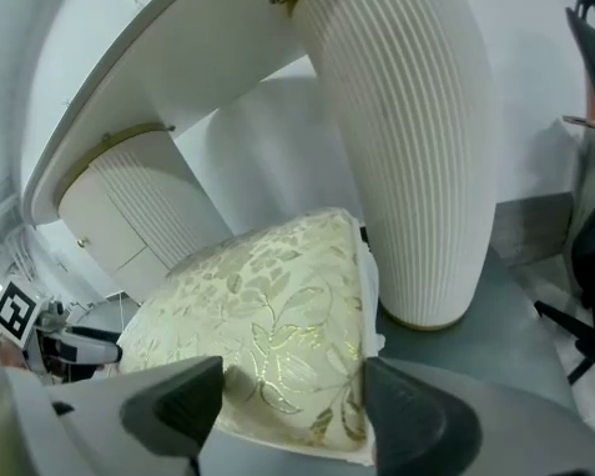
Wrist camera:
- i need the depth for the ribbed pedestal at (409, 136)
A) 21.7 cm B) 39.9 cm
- A
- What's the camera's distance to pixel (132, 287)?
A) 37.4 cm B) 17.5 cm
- A
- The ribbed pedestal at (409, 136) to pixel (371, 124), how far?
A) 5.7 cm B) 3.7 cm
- A
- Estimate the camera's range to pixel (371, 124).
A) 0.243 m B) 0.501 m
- A
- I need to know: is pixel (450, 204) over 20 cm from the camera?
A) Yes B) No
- A
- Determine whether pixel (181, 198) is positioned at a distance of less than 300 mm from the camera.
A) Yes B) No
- B
